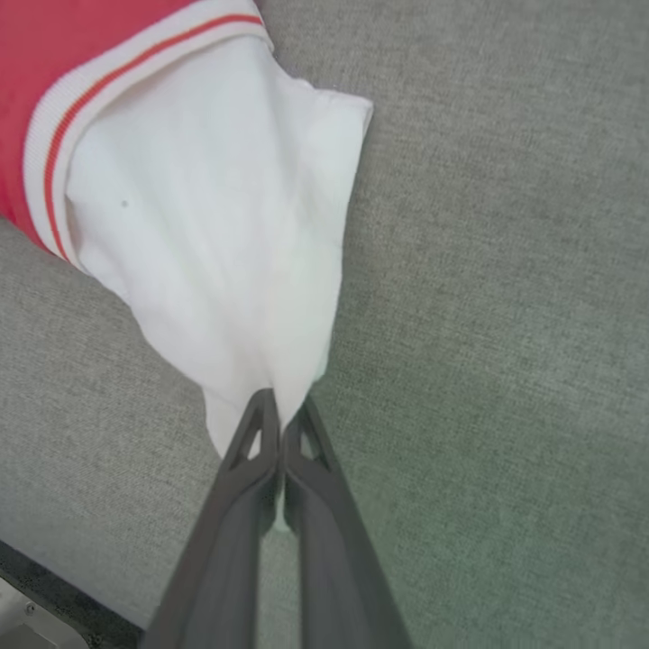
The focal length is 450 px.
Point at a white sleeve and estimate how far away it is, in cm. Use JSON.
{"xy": [217, 156], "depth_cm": 12.0}
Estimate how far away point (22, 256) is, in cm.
17.2
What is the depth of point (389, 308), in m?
0.14
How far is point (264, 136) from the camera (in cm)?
12.0
